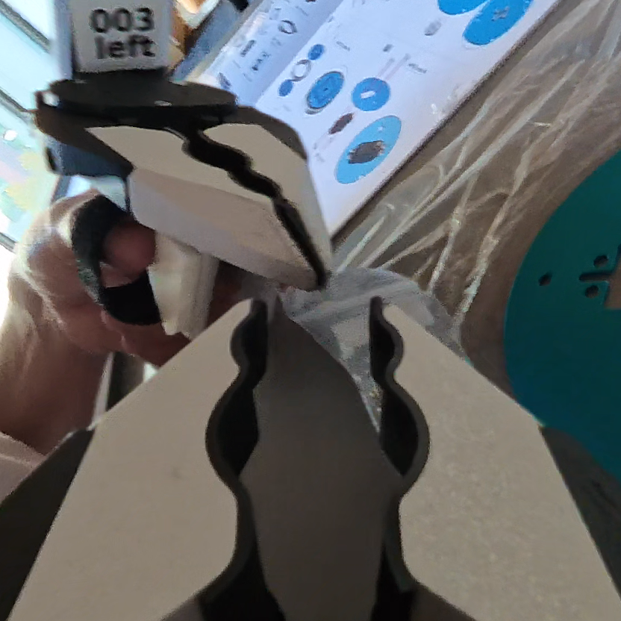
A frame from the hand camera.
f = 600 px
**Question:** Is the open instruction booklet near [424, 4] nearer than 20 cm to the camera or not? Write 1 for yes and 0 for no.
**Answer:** 0

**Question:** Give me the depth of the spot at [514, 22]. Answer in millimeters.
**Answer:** About 269 mm.

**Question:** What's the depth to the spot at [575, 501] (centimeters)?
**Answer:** About 7.8 cm.

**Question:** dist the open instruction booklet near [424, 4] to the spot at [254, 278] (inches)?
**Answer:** About 8.5 in.

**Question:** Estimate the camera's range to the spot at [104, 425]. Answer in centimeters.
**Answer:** About 9.5 cm.

